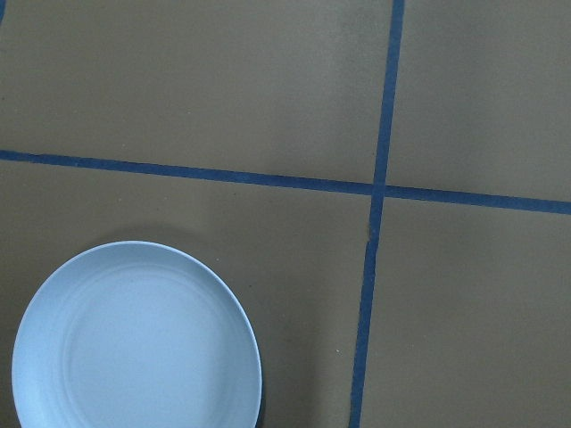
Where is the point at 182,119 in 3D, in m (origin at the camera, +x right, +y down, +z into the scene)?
(-0.099, -0.089, 0.392)

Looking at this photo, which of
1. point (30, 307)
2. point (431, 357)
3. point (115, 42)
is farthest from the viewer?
point (115, 42)

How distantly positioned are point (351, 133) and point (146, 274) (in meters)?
0.23

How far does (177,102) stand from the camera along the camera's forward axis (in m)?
0.39

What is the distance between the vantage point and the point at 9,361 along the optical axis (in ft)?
1.33

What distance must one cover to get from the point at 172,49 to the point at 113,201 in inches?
6.17

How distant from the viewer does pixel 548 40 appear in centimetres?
34.8

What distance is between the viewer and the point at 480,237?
347mm

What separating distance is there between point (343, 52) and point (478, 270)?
0.737 ft

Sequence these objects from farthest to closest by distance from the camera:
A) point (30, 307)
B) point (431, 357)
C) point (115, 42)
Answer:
1. point (115, 42)
2. point (30, 307)
3. point (431, 357)

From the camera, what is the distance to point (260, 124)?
380 mm

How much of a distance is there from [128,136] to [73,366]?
224 millimetres

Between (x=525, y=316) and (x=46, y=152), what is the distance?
46.5cm

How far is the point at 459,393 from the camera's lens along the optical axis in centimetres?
34.4

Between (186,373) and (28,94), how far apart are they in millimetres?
319

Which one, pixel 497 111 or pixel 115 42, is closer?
pixel 497 111

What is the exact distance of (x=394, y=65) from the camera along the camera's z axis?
36.5cm

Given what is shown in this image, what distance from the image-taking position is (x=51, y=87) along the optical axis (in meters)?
0.41

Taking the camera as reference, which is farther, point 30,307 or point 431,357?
point 30,307

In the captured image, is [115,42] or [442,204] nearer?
[442,204]

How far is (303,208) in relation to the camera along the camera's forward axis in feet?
1.22

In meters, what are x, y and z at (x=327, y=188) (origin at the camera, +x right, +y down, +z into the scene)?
(0.037, -0.022, 0.368)

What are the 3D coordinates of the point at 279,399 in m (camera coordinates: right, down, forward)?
(-0.006, 0.166, 0.366)
